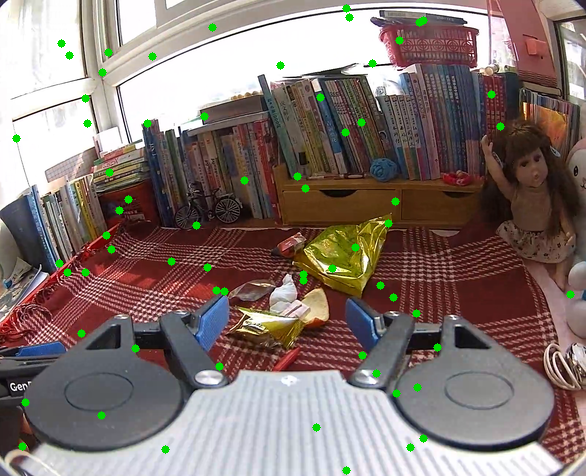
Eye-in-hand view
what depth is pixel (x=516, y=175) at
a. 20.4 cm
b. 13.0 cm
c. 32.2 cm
c
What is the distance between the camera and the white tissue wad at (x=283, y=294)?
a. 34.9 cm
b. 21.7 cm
a
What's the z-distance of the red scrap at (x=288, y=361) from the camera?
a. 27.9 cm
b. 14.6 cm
a
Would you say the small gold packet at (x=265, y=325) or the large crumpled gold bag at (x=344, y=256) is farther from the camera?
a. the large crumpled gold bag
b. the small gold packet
a
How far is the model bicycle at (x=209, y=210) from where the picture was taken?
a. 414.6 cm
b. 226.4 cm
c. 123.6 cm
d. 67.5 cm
d
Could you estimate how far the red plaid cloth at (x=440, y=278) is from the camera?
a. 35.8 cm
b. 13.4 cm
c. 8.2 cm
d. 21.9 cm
a
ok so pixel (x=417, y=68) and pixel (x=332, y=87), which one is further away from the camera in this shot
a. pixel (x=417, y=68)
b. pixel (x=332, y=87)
b
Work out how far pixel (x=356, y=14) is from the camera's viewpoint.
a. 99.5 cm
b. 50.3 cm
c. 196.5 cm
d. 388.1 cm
b
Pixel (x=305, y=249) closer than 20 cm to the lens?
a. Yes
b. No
b
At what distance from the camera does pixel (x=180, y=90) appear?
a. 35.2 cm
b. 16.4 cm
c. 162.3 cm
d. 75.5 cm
d
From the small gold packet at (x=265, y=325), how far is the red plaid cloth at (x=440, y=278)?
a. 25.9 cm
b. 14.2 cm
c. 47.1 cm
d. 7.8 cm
a
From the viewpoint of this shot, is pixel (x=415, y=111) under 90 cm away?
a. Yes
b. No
a
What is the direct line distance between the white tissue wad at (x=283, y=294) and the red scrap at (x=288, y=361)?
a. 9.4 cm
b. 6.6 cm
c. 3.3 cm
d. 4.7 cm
a
